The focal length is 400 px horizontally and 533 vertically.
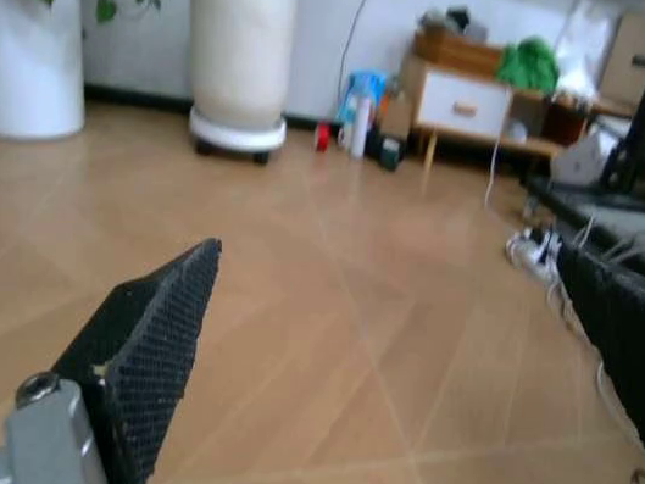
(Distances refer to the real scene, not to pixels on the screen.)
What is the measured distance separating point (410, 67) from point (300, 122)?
618mm

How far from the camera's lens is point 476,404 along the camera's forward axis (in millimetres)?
854

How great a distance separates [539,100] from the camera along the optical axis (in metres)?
2.224

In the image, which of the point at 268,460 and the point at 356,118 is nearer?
the point at 268,460

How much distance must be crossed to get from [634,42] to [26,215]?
9.716 feet

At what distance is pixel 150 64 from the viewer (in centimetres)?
195.2

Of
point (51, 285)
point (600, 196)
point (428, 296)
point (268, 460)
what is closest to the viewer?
point (268, 460)

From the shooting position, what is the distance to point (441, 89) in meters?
1.899

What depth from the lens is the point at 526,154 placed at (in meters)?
2.387

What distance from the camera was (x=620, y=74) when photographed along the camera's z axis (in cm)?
225.5

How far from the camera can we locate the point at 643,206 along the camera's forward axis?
5.486ft

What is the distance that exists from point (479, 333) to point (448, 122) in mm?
1126

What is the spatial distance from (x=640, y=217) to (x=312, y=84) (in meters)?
1.600

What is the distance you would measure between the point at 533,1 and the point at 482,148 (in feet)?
2.180

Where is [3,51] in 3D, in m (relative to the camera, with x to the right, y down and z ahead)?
(-1.037, -0.464, 1.340)

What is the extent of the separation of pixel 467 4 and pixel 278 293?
1.770m

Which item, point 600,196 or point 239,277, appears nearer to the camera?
point 239,277

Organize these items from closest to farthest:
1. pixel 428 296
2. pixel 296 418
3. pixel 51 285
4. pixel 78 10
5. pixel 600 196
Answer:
pixel 296 418
pixel 51 285
pixel 428 296
pixel 78 10
pixel 600 196

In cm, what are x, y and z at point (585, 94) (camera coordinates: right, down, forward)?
(150.1, -63.0, 215.5)

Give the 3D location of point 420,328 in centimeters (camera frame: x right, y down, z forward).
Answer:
(25.5, 16.9, 101.6)

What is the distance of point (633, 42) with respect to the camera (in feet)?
7.232

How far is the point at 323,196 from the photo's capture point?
1537mm

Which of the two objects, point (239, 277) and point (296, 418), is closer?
point (296, 418)
